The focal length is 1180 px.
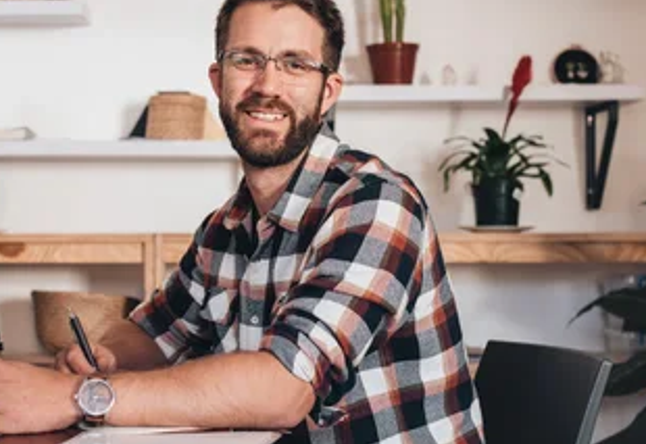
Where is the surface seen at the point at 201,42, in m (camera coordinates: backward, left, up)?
(-3.25, 0.34, 0.50)

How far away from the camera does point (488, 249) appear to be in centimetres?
293

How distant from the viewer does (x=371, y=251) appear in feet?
4.90

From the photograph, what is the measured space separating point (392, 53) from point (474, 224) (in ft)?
1.73

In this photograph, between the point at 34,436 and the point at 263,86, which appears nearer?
the point at 34,436

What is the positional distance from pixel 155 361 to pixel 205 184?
4.50 feet

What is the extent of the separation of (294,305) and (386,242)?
0.16 m

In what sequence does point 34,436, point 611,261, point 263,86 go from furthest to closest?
point 611,261
point 263,86
point 34,436

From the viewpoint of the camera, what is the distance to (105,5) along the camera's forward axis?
10.6ft

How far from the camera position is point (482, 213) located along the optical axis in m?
3.07

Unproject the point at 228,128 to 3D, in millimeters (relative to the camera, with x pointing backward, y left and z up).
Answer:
(-1799, 145, 143)

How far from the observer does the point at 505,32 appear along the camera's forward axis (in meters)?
3.30

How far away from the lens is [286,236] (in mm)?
1679

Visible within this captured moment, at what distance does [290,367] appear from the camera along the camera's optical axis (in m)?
1.36

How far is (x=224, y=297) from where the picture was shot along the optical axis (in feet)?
6.11

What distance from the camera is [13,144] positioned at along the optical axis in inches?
119

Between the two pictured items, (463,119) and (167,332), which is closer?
(167,332)

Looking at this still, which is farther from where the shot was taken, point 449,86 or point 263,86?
point 449,86

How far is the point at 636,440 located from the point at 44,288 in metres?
1.63

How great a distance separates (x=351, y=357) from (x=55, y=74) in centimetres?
205

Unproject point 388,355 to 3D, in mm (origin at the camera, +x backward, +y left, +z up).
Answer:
(-1593, -87, -179)

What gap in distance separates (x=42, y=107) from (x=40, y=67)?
110 mm

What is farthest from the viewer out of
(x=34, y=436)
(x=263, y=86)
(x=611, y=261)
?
(x=611, y=261)
